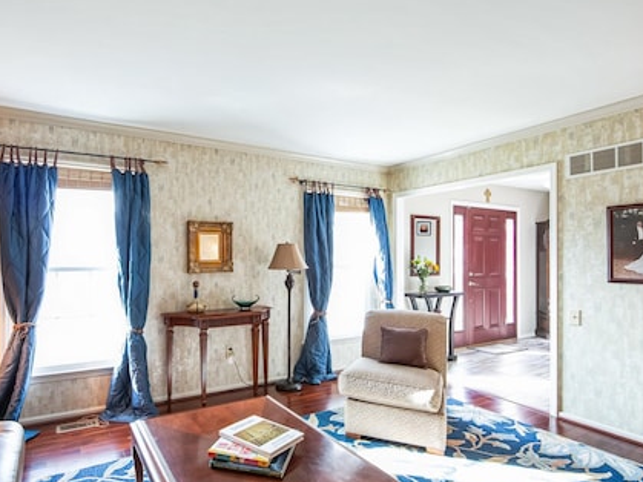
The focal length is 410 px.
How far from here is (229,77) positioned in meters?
2.62

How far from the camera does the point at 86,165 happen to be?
3.25 m

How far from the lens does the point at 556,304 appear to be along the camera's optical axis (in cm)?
376

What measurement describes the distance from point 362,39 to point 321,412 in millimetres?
2874

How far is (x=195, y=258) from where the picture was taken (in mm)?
3774

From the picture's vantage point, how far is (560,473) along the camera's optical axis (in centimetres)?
271

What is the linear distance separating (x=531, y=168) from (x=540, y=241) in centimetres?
407

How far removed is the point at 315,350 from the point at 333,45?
3102 mm

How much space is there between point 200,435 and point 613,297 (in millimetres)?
3234

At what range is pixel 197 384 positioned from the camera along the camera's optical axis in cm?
379

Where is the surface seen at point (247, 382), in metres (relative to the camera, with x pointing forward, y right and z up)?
(4.12, -0.78, -1.47)

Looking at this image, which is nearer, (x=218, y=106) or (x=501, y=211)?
(x=218, y=106)

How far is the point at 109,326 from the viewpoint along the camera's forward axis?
3401 mm

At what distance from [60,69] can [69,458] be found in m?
2.52

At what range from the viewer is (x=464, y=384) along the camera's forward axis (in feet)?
15.0

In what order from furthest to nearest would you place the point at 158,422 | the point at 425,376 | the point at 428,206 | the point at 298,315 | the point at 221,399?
the point at 428,206, the point at 298,315, the point at 221,399, the point at 425,376, the point at 158,422

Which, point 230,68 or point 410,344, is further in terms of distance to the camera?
point 410,344

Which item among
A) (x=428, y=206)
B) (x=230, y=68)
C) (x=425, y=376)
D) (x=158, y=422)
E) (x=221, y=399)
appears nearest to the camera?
(x=158, y=422)

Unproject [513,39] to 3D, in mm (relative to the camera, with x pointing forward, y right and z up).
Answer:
(2355, 984, 1053)

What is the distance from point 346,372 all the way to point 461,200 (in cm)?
422

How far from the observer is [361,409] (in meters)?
3.04

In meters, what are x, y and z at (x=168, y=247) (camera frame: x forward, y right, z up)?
(3.66, -1.44, -0.07)

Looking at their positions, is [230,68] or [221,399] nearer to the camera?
[230,68]
